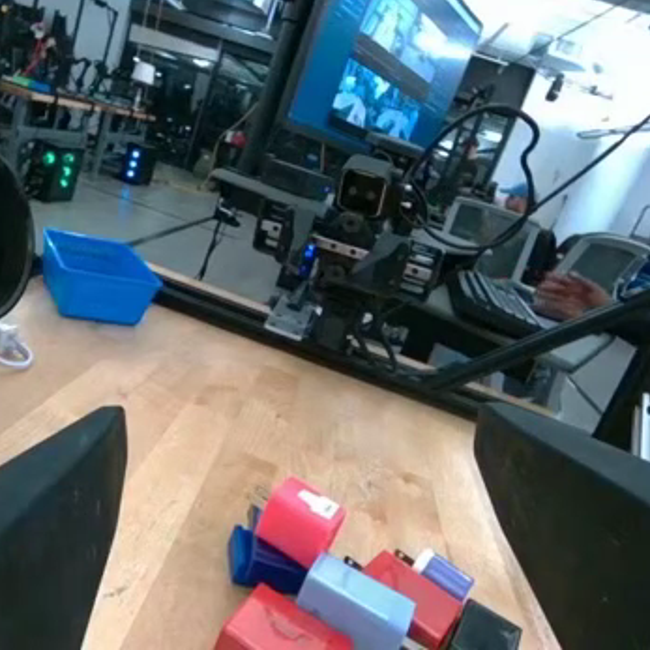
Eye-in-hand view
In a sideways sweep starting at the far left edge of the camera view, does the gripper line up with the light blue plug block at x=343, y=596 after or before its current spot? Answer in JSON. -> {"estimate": "after"}
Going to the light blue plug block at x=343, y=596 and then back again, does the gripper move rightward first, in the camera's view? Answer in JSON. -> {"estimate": "yes"}
